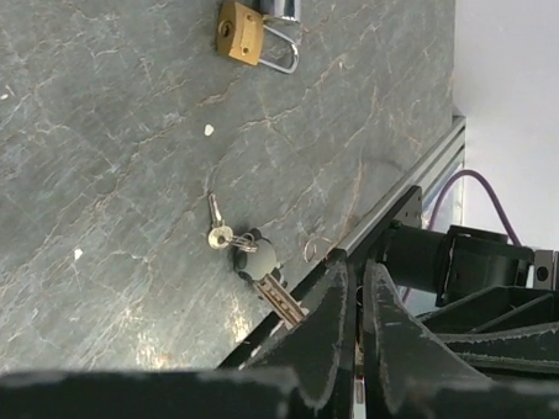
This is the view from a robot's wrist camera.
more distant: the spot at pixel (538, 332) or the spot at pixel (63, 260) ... spot at pixel (63, 260)
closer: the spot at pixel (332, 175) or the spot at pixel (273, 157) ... spot at pixel (273, 157)
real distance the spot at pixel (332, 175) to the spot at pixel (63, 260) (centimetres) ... 24
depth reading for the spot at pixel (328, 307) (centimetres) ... 11
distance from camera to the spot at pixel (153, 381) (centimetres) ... 4
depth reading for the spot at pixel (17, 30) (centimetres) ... 21
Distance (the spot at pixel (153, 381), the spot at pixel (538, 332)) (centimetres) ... 14
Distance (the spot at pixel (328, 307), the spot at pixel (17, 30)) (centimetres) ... 17
